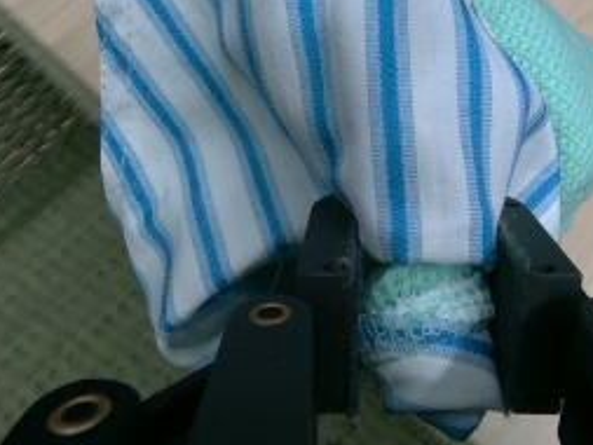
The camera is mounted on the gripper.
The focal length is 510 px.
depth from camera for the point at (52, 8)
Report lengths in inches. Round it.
approximately 15 in
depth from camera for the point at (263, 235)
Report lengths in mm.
approximately 106 mm
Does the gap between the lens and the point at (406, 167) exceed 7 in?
no
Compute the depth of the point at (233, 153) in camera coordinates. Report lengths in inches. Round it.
approximately 4 in
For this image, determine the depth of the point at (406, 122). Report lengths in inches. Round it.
approximately 3 in
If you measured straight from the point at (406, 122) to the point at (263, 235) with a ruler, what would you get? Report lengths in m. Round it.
approximately 0.04 m
